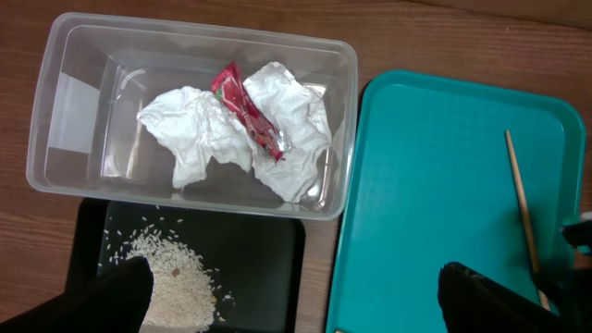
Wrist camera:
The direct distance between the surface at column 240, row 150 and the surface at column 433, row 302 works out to 32.0 cm.
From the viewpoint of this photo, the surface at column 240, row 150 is 38.2 cm away.
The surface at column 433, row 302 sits 39.2 cm from the camera.
